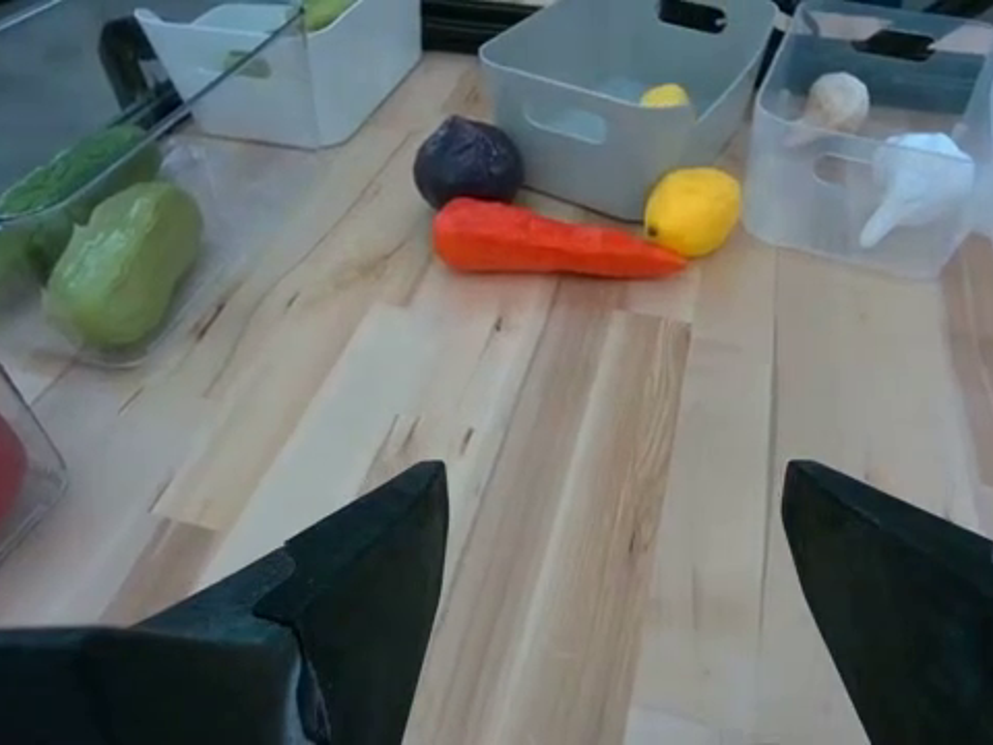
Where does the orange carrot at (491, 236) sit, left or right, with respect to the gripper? Confirmed: left.
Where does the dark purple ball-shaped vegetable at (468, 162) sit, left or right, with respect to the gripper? Confirmed: left.
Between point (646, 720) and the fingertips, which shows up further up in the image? The fingertips are further up in the image.
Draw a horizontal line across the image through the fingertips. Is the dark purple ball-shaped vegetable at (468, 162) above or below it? In the image, the dark purple ball-shaped vegetable at (468, 162) is above the fingertips.
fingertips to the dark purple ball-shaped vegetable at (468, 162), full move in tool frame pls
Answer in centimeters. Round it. It's 6 cm to the left, 4 cm up and 31 cm forward in the gripper's frame.
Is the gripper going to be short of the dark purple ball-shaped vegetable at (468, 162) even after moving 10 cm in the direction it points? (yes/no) yes
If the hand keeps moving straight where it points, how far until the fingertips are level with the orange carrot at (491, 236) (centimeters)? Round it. The orange carrot at (491, 236): 28 cm.
